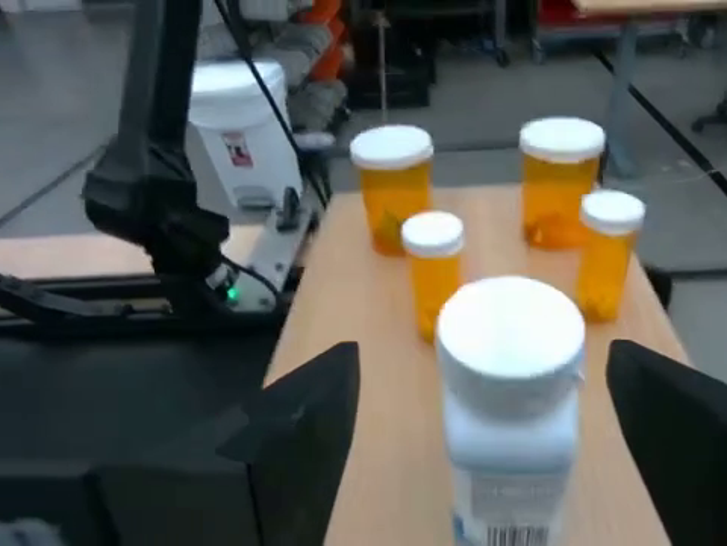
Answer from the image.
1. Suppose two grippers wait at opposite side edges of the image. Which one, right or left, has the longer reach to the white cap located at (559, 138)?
left
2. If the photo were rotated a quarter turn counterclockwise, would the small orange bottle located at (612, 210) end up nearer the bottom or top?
top
